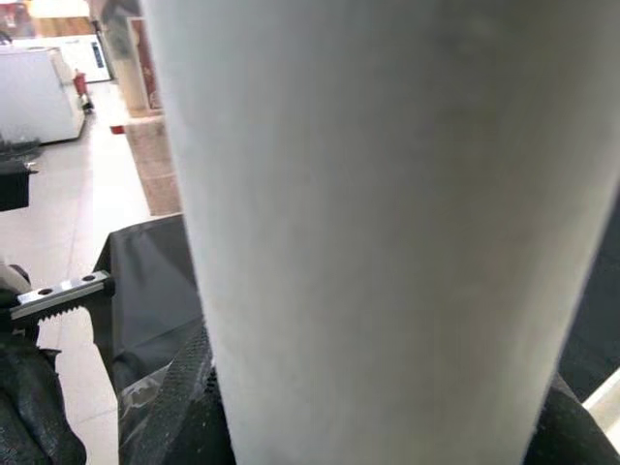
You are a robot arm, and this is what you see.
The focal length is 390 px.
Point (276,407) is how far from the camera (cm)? roughly 5.9 centimetres
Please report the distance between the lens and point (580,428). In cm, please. roughly 6.1 centimetres
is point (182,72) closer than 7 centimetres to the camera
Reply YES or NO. YES
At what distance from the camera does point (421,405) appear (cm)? roughly 5.6 centimetres
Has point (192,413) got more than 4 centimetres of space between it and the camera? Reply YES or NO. YES
